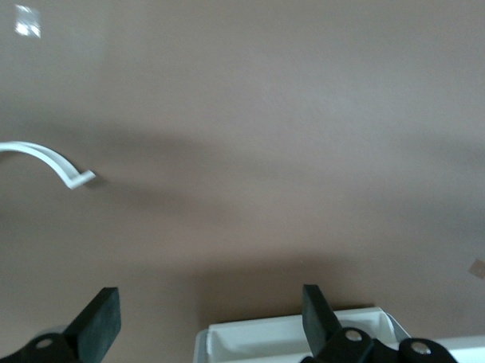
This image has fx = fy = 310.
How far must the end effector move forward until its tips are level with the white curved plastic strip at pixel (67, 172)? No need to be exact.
23 centimeters more.
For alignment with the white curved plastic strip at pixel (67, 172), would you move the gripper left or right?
Going by the photo, left.
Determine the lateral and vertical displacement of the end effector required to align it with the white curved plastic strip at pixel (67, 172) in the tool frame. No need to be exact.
Move the gripper 20 centimeters left and 5 centimeters up.
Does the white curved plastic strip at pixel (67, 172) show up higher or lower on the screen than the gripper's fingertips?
The white curved plastic strip at pixel (67, 172) is higher in the image.
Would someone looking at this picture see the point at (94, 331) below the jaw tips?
Yes.
